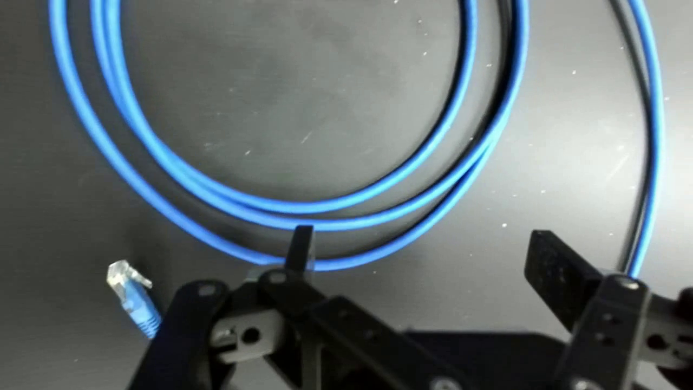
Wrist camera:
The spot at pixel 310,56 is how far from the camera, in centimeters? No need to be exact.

approx. 20 cm

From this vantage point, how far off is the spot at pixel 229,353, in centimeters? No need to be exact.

approx. 11 cm

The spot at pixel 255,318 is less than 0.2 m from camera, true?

yes

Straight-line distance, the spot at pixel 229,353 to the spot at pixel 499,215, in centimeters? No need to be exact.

approx. 18 cm

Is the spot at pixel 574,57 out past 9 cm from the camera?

yes

